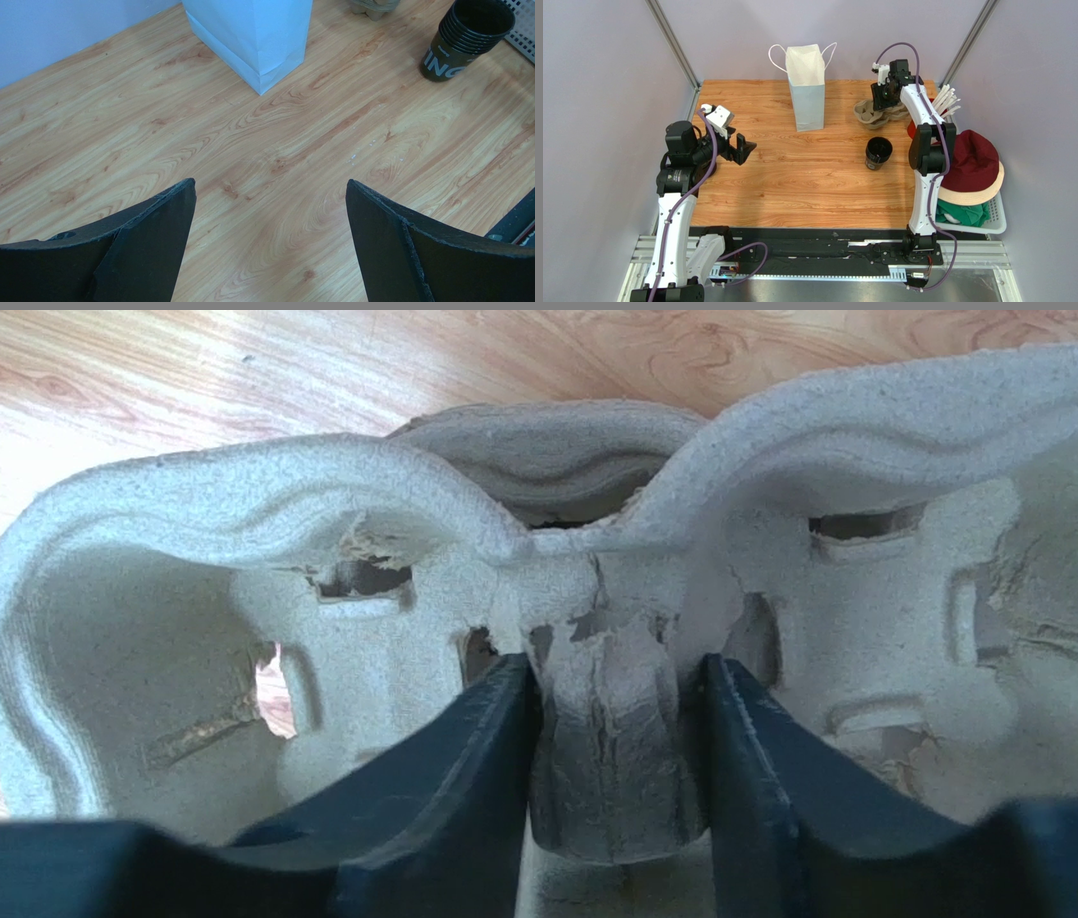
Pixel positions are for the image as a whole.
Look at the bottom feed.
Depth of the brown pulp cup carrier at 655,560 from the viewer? About 12.4 cm from the camera.
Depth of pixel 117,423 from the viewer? About 24.0 cm from the camera.
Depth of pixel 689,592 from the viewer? About 13.0 cm from the camera.
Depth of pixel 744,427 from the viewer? About 11.4 cm from the camera.
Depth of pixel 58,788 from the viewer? About 15.1 cm from the camera.
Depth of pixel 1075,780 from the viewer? About 14.5 cm from the camera.
